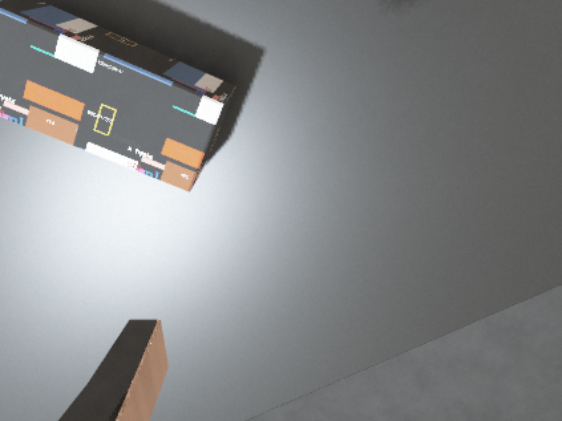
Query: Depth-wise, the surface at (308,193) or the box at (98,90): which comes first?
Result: The box at (98,90), by the look of it.
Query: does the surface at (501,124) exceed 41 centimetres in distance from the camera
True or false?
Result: false
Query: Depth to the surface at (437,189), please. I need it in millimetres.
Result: It's about 223 millimetres away.
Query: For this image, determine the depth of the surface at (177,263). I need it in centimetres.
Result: 25.3 centimetres.
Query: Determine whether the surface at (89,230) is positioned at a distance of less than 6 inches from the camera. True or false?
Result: false
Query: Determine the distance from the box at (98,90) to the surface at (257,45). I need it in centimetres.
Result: Estimated: 6.0 centimetres.
